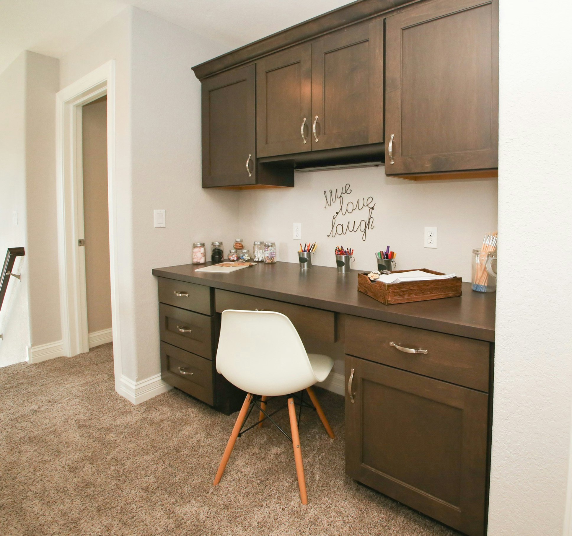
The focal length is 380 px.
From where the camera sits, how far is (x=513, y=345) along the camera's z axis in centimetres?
106

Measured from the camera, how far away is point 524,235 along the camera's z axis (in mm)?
1036

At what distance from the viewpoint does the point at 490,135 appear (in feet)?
4.63

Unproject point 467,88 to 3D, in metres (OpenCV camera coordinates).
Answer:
(0.70, -0.69, 1.45)

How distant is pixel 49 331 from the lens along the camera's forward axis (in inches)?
118

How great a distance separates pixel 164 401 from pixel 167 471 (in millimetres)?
680

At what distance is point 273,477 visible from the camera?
5.37 feet

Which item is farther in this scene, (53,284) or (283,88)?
(53,284)

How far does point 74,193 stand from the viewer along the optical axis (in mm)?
2908

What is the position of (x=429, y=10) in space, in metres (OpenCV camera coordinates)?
(0.58, -1.03, 1.51)

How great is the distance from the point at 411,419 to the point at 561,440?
44cm

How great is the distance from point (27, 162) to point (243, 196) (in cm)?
162

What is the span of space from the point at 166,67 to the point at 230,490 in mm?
2333

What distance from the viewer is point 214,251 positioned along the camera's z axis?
2.62 meters

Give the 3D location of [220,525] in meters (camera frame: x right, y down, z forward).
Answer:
(-0.24, 0.95, 1.39)

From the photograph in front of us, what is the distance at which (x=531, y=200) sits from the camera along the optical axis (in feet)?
3.34

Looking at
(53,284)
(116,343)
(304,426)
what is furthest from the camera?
(53,284)

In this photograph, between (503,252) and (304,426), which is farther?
(304,426)

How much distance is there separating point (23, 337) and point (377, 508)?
3030 millimetres

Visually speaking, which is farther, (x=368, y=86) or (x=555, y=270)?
(x=368, y=86)

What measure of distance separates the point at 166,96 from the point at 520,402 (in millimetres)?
2357

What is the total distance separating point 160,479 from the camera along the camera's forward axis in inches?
64.3

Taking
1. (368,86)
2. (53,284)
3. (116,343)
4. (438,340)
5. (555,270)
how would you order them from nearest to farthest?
(555,270) < (438,340) < (368,86) < (116,343) < (53,284)
